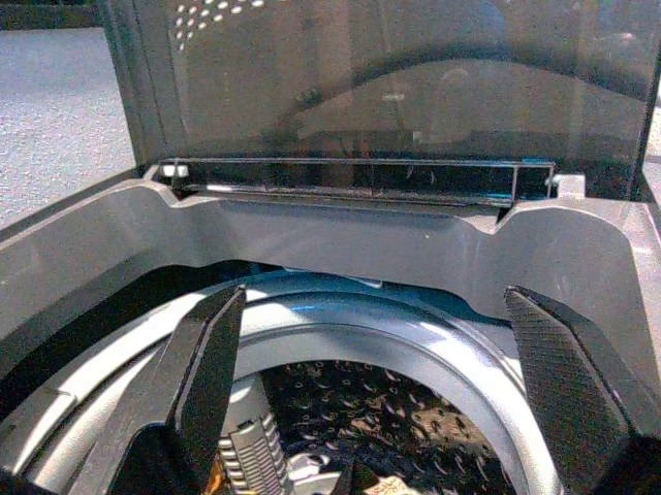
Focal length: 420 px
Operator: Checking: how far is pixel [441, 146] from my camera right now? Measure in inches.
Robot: Estimated at 10.9 in.
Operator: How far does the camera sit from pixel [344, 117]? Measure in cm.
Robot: Close to 30.6 cm.
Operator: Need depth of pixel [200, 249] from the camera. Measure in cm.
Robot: It's 40.4 cm away.
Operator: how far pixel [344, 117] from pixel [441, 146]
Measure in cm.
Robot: Around 7.5 cm.
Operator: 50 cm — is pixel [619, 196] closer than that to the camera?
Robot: Yes
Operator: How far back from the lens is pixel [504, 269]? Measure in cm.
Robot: I'd estimate 25.5 cm.
